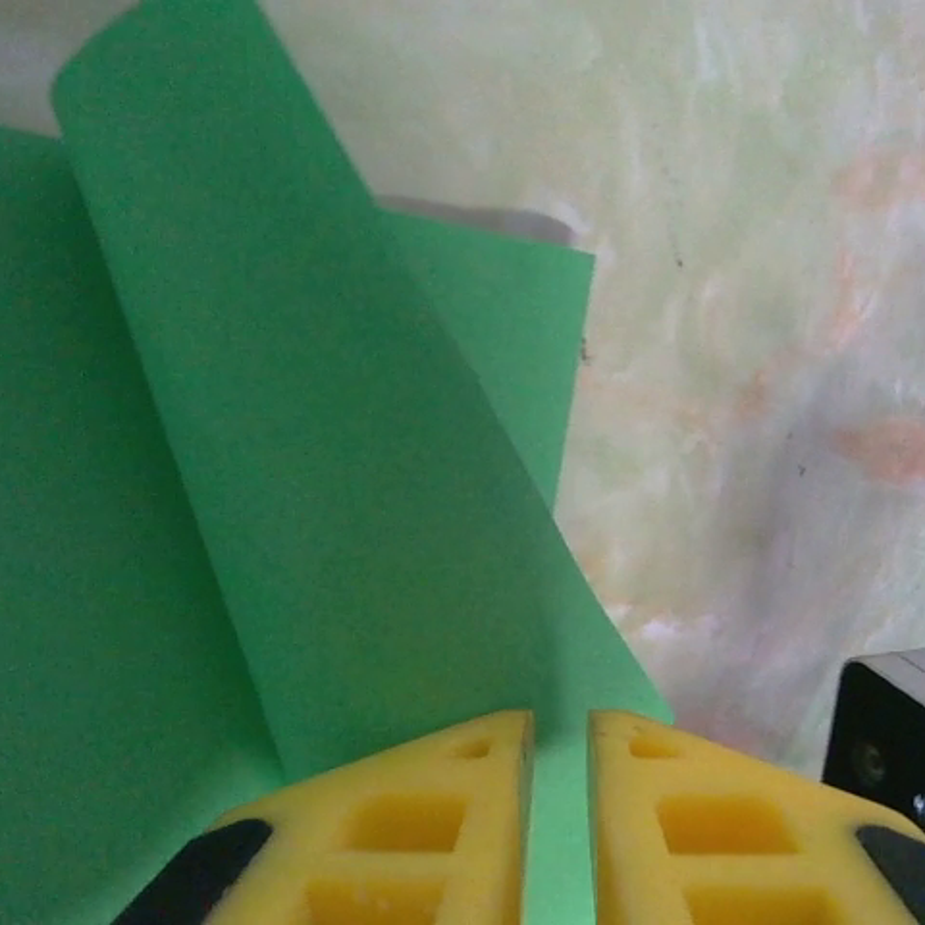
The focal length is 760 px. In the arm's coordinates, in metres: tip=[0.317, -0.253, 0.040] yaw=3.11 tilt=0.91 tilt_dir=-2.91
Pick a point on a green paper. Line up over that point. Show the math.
Green paper: at (407, 596)
Where the gripper would land: (559, 698)
Offset right in the image: about -0.019 m
Offset up in the image: about 0.019 m
Image right, in the arm's axes = (cos(yaw), sin(yaw)) = (cos(3.11), sin(3.11)) = (-1.000, 0.032)
Image up, in the arm's axes = (-sin(yaw), cos(yaw)) = (-0.032, -1.000)
Move = offset right * image right + offset up * image up = -0.019 * (-1.000, 0.032) + 0.019 * (-0.032, -1.000) = (0.018, -0.020) m
New position = tip + move = (0.317, -0.253) + (0.018, -0.020) = (0.335, -0.273) m
Length of the move = sqrt(0.018^2 + (-0.020)^2) = 0.027 m
Lined up before the move (within 0.02 m)? 0.027 >= 0.02, so no
